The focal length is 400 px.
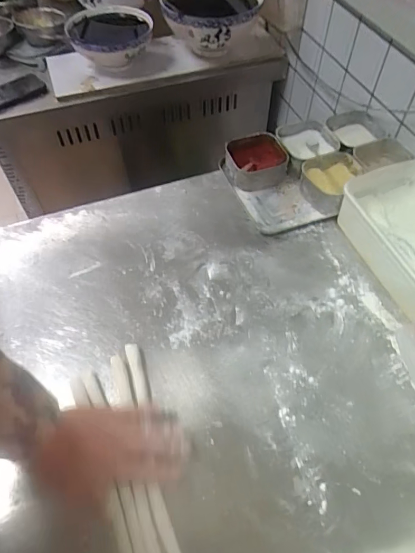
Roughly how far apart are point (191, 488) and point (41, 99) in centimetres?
81.7

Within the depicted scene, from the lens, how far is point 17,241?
0.708 meters

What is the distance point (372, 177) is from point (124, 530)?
2.028 ft

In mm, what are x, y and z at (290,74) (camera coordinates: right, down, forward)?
(207, -502, 1004)

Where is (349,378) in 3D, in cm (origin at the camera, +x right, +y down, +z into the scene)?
(19.6, 14.0, 55.8)

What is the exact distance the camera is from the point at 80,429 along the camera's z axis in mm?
473

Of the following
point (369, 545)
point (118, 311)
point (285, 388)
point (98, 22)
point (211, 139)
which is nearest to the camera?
point (369, 545)

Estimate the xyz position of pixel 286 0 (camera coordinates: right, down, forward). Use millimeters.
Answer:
(171, -600, 877)

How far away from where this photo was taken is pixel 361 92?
842mm

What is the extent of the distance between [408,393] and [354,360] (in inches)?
3.13

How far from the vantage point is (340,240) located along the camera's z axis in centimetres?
68.9

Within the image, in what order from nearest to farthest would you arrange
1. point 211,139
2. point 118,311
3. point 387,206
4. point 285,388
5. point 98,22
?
point 285,388 → point 118,311 → point 387,206 → point 98,22 → point 211,139

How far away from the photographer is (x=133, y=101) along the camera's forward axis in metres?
0.928

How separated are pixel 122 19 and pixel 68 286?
0.635m

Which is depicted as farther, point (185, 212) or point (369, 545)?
point (185, 212)

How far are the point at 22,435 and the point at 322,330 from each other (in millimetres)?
413

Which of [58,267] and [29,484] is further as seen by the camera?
[58,267]

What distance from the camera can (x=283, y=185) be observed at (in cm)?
75.0

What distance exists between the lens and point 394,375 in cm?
55.8

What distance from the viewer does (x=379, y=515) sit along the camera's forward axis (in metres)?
0.470

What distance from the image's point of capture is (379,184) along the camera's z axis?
2.250 ft

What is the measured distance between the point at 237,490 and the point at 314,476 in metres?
0.095

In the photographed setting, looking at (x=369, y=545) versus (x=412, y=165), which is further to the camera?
(x=412, y=165)
